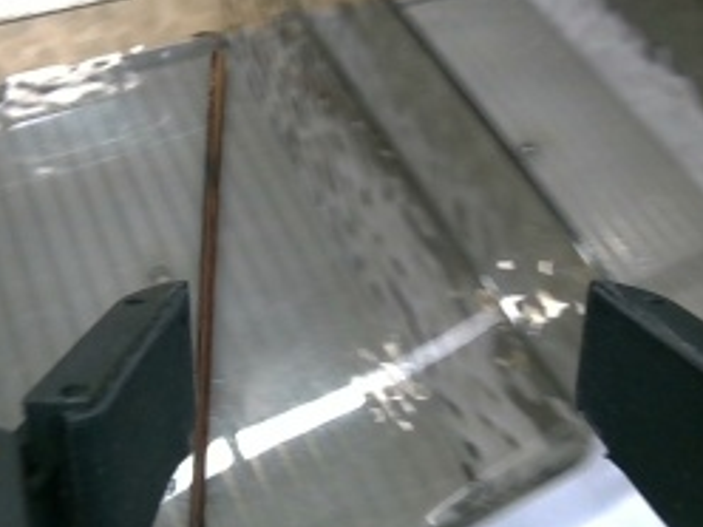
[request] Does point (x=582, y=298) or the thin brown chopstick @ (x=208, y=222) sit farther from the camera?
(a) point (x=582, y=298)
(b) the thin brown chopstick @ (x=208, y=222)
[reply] (b) the thin brown chopstick @ (x=208, y=222)
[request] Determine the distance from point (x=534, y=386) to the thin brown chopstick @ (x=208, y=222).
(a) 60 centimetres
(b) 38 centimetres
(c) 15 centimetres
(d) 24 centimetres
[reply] (c) 15 centimetres
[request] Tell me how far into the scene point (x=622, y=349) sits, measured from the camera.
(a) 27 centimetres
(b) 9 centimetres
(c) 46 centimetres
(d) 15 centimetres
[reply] (b) 9 centimetres
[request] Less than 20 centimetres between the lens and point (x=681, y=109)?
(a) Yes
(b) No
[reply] (b) No
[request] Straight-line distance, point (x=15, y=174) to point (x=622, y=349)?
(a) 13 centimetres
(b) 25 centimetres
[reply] (b) 25 centimetres
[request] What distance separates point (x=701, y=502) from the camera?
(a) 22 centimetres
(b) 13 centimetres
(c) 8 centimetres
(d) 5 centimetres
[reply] (c) 8 centimetres
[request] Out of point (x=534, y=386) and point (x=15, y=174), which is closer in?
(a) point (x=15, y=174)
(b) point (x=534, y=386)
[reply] (b) point (x=534, y=386)
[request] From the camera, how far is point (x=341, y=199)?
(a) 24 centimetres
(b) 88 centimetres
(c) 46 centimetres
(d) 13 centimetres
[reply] (a) 24 centimetres
